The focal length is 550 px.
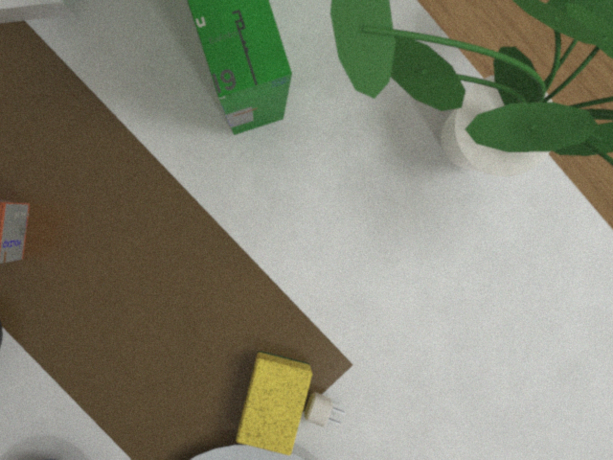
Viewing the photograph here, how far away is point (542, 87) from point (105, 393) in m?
0.525

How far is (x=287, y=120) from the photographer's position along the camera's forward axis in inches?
24.00

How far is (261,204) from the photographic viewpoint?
610mm

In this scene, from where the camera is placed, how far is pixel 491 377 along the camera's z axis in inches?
25.04

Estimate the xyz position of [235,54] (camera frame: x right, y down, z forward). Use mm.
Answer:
(-53, -131, 404)

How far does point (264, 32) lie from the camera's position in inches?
15.96

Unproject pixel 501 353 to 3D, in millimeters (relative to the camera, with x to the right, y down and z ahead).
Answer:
(219, 139, 636)

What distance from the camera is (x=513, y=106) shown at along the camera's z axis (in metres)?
0.369

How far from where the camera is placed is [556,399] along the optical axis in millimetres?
642

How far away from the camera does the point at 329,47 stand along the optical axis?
24.04 inches

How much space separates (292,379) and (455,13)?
3.640 ft

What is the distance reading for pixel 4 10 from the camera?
1.803 feet

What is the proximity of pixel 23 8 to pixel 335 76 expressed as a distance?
1.109 ft

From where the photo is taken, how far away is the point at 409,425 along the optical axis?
631 mm

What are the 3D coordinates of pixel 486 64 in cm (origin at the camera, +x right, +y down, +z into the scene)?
(43.7, -40.5, 137.8)
